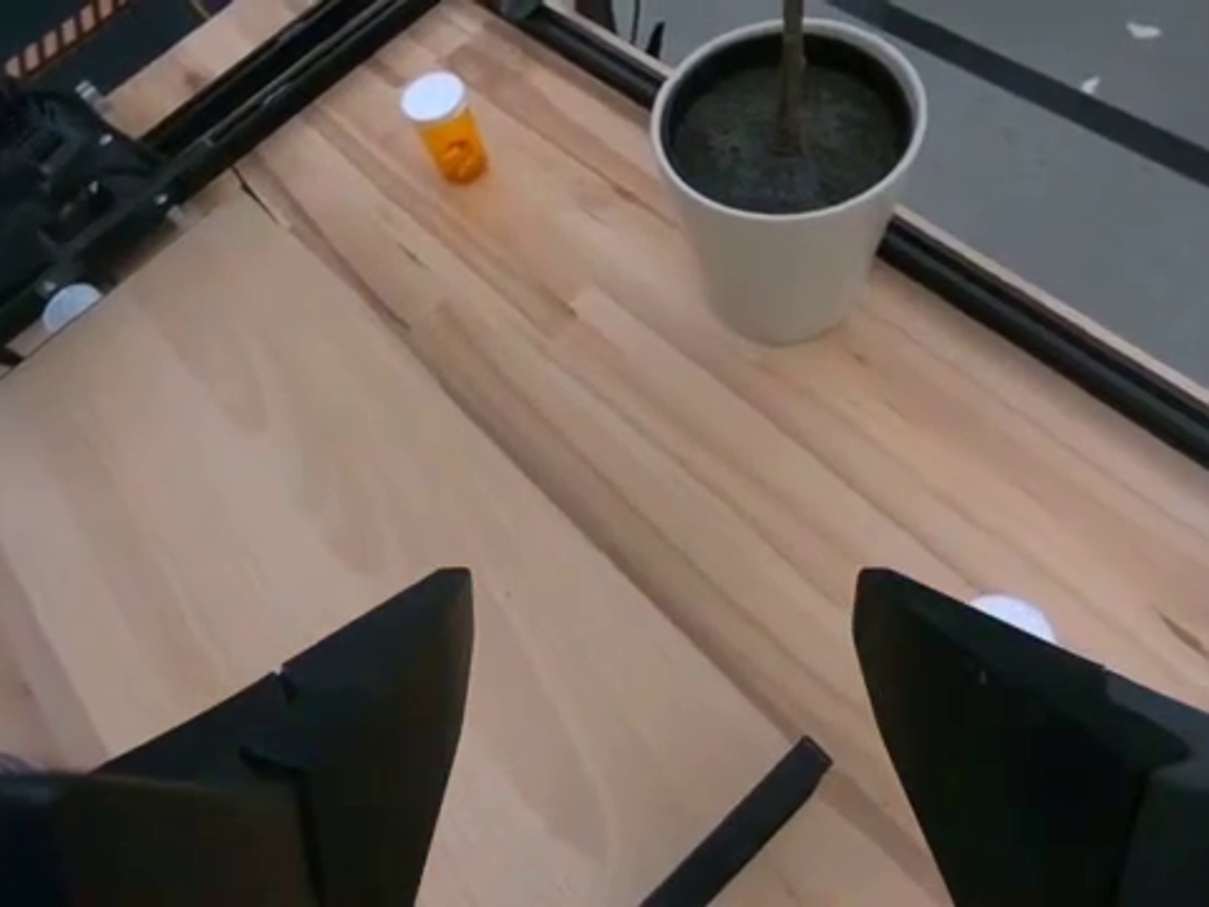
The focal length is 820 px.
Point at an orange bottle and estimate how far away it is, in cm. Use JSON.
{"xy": [437, 112], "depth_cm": 55.5}
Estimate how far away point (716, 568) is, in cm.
45.6
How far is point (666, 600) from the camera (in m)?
0.455
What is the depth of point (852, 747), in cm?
40.4
